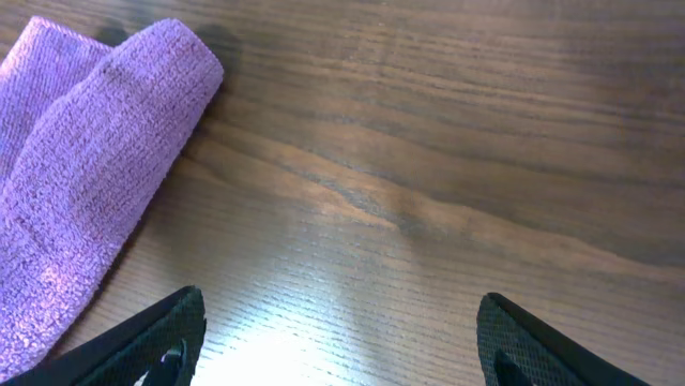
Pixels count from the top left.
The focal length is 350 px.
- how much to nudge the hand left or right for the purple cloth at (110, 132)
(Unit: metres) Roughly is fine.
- 0.13 metres to the left.
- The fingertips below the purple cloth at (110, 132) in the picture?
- Yes.
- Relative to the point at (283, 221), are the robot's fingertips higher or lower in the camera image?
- Lower.
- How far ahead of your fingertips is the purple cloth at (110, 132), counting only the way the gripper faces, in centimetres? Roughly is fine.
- 12 centimetres.
